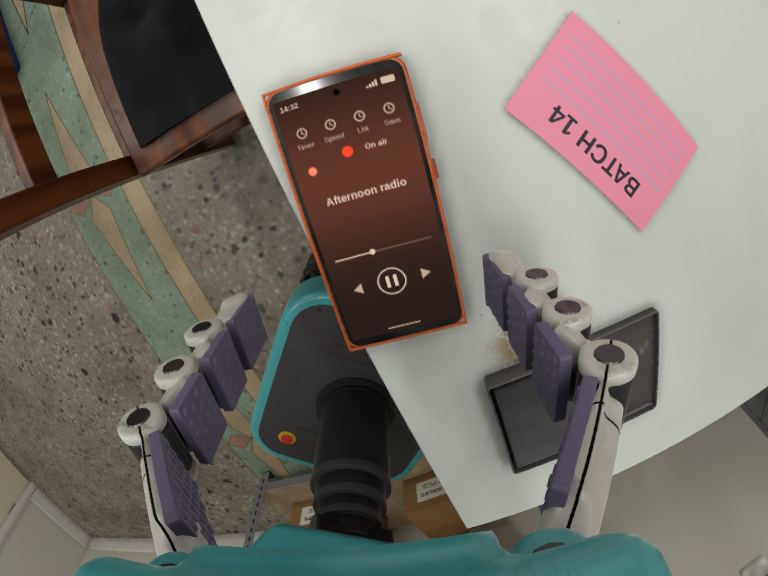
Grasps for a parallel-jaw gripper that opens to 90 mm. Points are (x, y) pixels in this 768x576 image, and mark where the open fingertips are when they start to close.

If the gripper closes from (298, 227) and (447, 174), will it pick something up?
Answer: Yes

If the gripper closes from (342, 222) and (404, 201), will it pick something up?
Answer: No

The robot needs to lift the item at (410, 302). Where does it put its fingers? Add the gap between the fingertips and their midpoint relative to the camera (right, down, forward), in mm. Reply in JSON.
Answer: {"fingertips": [[298, 233], [450, 192]], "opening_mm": 90, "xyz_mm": [-6, -43, 223]}

